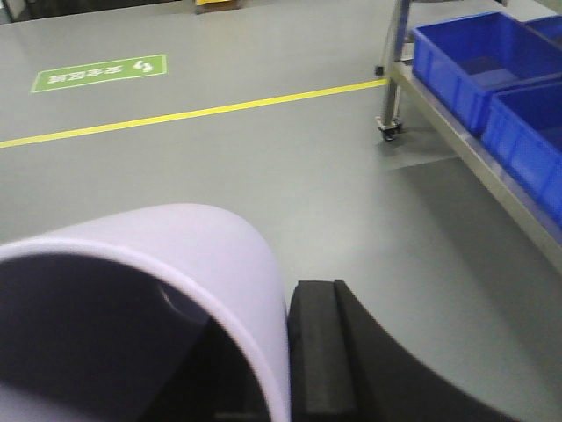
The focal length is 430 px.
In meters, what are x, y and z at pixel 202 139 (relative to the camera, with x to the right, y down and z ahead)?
(-0.369, -0.269, 2.068)

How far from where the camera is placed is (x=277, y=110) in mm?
2218

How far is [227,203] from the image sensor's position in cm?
173.5

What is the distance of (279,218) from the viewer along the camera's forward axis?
1665mm

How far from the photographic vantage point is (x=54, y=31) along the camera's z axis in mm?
3151

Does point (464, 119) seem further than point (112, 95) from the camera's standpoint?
No

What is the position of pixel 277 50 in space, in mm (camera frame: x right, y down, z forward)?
(-13, -911, 2732)

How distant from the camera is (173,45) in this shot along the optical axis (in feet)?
9.441

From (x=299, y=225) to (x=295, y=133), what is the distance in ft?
1.959

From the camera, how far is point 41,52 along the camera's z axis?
2.902 metres

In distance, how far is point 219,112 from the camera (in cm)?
223.6

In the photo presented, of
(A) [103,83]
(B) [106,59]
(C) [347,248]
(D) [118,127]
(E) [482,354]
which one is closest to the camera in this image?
(E) [482,354]

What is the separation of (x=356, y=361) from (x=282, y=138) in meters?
1.981

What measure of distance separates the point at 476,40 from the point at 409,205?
2.153ft

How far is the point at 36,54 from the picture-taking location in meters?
2.895

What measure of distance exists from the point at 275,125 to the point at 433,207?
85.8 cm

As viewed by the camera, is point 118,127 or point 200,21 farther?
point 200,21

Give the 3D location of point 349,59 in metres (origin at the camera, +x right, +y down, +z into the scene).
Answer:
(0.415, -0.810, 2.588)

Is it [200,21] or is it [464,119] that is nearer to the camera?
[464,119]

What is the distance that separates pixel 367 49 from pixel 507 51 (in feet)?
3.931

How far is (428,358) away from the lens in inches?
48.83

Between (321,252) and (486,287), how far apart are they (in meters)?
0.541

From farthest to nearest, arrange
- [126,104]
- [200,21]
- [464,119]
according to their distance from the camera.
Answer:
1. [200,21]
2. [126,104]
3. [464,119]
